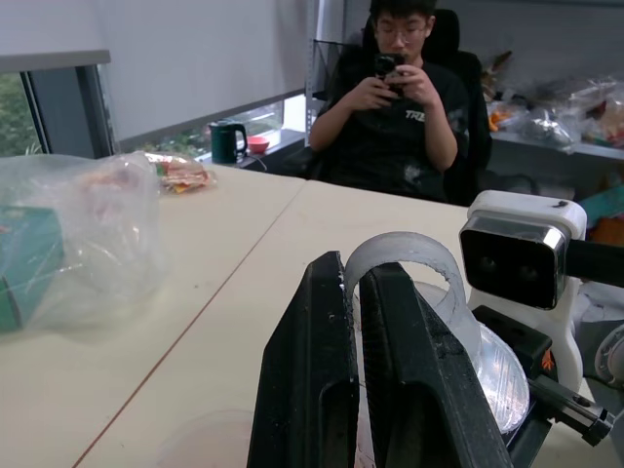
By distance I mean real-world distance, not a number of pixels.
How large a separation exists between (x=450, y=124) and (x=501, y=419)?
1.18 m

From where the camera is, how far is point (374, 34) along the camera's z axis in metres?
1.10

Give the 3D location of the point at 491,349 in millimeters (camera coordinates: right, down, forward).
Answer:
(52, 32, 108)

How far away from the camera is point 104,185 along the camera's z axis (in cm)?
43.9

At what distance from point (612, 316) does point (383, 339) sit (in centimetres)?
23.9

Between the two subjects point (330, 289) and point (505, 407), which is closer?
point (330, 289)

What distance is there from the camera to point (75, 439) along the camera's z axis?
268mm

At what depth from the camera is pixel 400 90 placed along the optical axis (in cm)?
102.7

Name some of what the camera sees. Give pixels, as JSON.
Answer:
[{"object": "person", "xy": [405, 97]}]

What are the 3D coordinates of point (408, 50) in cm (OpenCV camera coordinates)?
(27.0, -50.5, 104.1)

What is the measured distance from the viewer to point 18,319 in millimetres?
340

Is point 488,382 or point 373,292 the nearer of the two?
point 373,292

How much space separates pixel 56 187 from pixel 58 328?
16.6 centimetres

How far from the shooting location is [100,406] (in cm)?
29.1

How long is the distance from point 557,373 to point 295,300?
0.547 feet

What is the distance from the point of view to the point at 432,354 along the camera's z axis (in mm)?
63

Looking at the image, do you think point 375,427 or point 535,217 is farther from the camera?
point 535,217

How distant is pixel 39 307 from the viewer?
355 mm
